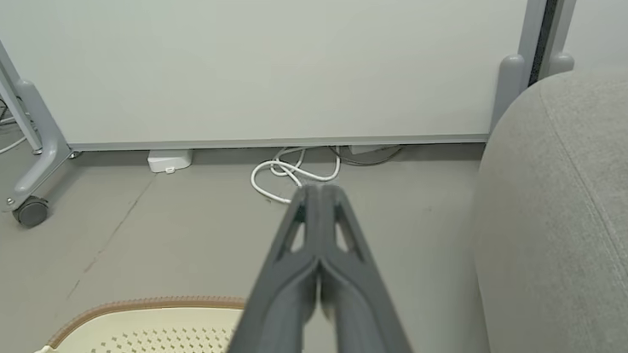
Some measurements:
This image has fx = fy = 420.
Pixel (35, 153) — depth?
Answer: About 41.9 in.
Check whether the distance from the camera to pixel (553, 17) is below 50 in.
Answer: Yes.
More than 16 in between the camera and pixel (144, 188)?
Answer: Yes.
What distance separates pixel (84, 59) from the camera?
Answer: About 31.2 in.
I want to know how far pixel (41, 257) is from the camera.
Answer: About 30.5 in.
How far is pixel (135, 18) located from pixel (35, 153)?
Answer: About 22.3 in.
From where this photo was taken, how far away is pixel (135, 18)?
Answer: About 28.6 in.
